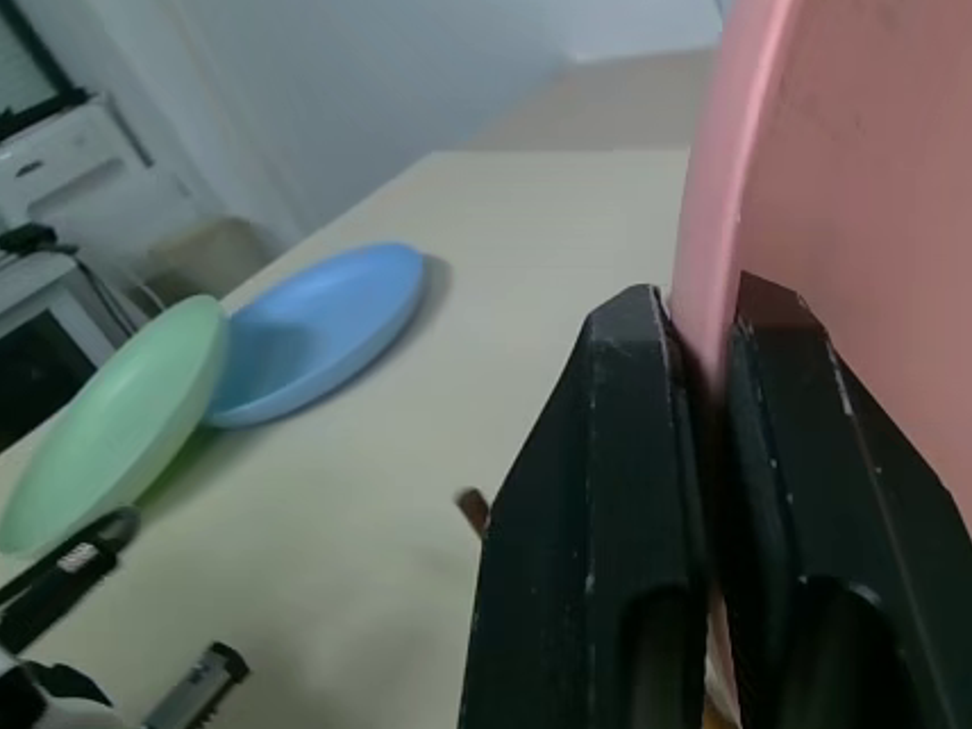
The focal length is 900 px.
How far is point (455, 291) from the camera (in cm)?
62.4
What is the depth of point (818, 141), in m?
0.107
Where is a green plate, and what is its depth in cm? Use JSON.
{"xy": [126, 425], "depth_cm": 62.2}
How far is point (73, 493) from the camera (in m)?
0.580
